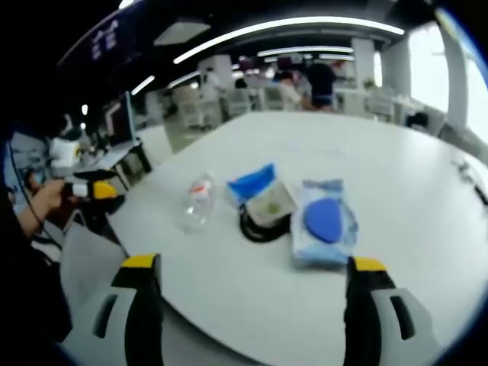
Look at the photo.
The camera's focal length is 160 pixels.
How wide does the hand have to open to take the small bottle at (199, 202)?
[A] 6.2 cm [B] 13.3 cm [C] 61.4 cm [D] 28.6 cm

A

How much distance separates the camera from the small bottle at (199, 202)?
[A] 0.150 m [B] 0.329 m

B

